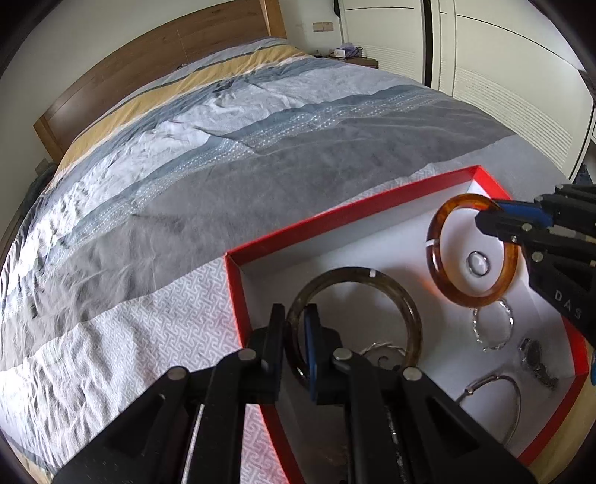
How much distance lies between the spot at pixel (379, 241) and the spot at pixel (241, 322), point to point?
A) 6.4 centimeters
B) 17.2 centimeters
C) 28.2 centimeters
D) 10.4 centimeters
Answer: D
Along the viewing direction, how far away is the spot at pixel (282, 205)?
A) 31.5 centimeters
B) 11.8 centimeters
C) 19.3 centimeters
D) 7.2 centimeters
Answer: C
Which is farther out, the spot at pixel (379, 241) or the spot at pixel (165, 86)?
A) the spot at pixel (379, 241)
B) the spot at pixel (165, 86)
Answer: B
